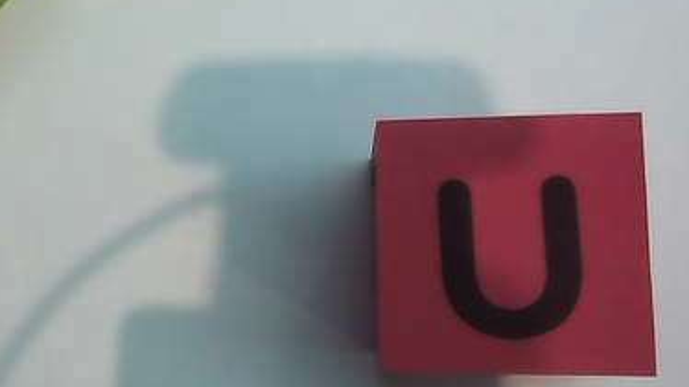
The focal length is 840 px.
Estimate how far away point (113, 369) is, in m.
0.222
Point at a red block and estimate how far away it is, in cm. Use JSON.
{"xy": [513, 260], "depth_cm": 16.3}
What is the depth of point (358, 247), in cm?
21.7
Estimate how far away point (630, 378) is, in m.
0.204
